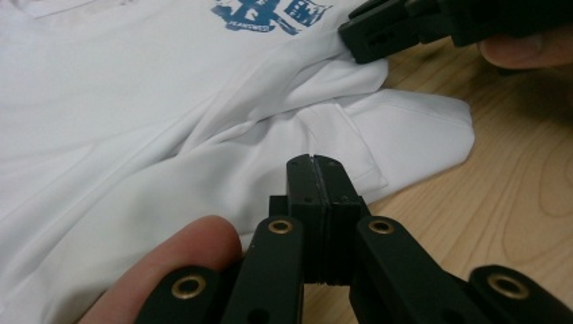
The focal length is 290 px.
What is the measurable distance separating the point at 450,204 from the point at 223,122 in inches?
4.24

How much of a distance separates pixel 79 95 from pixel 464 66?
227 mm

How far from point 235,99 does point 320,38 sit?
0.059m

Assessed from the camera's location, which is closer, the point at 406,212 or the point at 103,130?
the point at 406,212

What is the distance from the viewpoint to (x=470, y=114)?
6.08 inches

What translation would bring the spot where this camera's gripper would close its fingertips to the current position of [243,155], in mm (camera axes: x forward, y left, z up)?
(17, 29, 10)

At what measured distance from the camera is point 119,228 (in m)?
0.099

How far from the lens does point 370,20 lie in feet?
0.464

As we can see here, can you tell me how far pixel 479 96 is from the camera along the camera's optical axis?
0.161m

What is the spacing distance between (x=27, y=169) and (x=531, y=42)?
0.221 meters

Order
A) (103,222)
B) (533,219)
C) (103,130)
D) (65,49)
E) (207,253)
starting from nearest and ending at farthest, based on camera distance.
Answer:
(207,253) → (103,222) → (533,219) → (103,130) → (65,49)

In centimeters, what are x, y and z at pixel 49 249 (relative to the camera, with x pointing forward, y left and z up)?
(10.2, 8.3, -3.1)

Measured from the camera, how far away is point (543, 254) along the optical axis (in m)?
0.117

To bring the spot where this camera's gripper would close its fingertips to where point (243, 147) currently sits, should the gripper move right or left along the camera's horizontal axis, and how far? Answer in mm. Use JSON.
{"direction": "left", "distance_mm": 29}

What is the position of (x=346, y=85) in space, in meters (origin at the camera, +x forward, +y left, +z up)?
(0.152, -0.031, 0.040)

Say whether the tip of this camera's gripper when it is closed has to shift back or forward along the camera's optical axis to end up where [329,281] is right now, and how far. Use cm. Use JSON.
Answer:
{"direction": "back", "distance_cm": 3.4}

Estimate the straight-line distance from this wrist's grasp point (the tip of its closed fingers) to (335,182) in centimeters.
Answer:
2.7

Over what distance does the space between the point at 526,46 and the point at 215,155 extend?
0.124 metres

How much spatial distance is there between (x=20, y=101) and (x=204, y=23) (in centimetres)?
11.9

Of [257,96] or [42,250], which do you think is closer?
[42,250]

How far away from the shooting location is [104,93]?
169mm

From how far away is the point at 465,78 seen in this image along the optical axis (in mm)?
168

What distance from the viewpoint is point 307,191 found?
0.085m

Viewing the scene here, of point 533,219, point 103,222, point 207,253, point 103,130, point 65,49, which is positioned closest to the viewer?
point 207,253

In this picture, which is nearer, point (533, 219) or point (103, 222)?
point (103, 222)

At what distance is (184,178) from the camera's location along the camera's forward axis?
115mm

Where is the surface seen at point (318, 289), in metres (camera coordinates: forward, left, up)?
(0.097, -0.010, -0.042)
